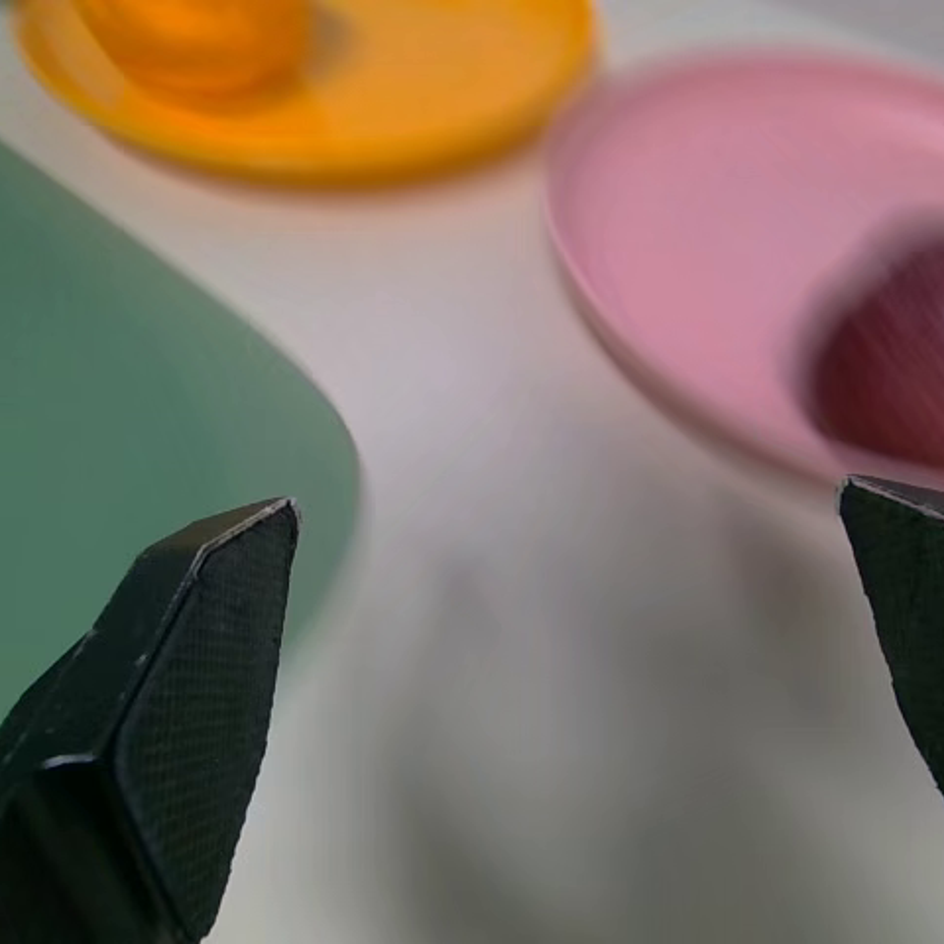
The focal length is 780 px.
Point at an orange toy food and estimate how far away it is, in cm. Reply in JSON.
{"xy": [195, 34], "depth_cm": 24.9}
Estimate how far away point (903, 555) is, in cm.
8.7
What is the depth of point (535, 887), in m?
0.13
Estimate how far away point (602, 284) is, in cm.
21.8
